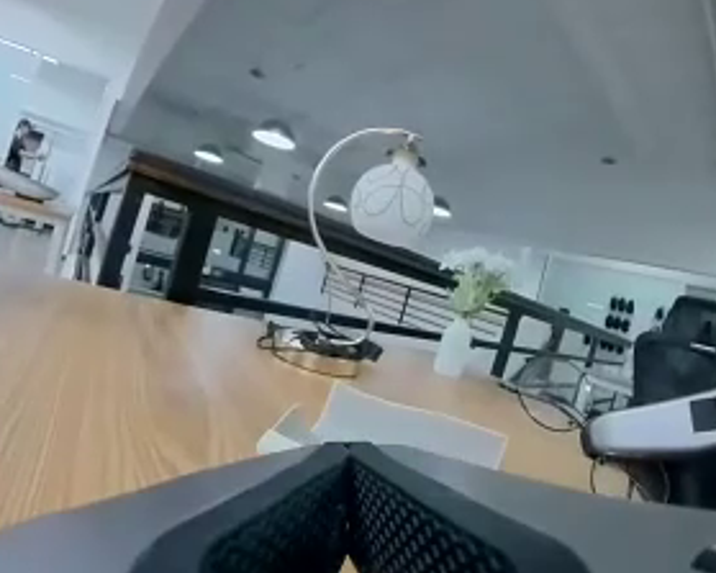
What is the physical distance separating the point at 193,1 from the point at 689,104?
15.259 ft

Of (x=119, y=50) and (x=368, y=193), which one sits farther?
(x=119, y=50)

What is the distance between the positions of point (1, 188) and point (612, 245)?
7.163 metres

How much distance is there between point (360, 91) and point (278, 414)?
504.4cm

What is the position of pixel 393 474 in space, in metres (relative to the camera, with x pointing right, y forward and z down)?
(0.009, 0.095, 0.048)

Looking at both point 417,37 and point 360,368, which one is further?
point 417,37

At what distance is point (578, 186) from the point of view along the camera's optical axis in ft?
16.969

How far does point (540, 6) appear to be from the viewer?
262.5cm

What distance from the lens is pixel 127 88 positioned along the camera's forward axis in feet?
11.761

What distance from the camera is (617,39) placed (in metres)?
2.693

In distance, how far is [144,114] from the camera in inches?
213.99

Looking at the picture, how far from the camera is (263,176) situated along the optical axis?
6906mm

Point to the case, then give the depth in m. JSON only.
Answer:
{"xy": [381, 425], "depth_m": 0.336}

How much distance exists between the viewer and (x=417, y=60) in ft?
12.410

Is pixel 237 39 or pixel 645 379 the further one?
pixel 237 39

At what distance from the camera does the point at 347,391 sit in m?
0.359

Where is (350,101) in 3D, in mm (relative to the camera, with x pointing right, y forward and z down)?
(-90, 4951, -2541)

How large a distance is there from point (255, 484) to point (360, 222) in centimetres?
51.8
